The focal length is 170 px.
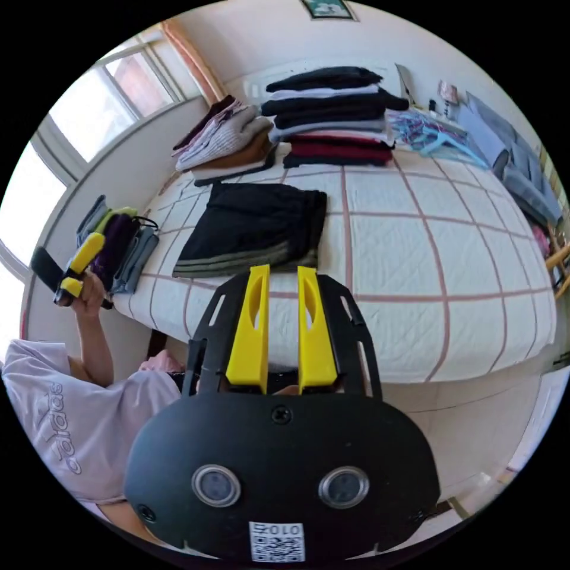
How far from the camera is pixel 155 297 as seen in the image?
0.426 meters

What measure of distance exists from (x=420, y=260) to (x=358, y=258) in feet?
0.418

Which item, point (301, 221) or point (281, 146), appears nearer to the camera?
point (301, 221)

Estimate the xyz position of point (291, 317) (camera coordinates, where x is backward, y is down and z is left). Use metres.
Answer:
(-0.286, 0.045, -0.010)

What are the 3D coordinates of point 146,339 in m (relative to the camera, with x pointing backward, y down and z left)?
(-0.952, 0.354, 1.046)

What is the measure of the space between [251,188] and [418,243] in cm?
44.4

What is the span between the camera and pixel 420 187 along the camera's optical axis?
0.311 m

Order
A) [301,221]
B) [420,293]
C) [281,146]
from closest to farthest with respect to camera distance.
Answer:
[420,293]
[301,221]
[281,146]

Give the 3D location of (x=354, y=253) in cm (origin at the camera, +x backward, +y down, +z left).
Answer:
(-29.4, -7.2, -13.0)

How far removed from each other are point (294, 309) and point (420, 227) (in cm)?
32.4

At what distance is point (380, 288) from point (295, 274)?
0.511 ft

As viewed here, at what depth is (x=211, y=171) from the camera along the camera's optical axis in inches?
20.35

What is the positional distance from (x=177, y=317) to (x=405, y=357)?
520 mm

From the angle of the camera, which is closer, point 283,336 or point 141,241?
point 283,336

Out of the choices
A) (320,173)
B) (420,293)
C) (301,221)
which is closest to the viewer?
(420,293)

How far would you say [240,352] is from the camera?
68 mm

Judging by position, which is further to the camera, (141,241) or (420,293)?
(141,241)

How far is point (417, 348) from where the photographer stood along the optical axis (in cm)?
21.7

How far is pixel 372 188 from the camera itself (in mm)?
349

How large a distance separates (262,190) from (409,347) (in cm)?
48.5

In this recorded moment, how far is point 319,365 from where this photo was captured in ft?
0.213

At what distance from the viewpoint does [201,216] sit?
464mm

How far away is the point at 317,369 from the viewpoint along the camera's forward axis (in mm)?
64
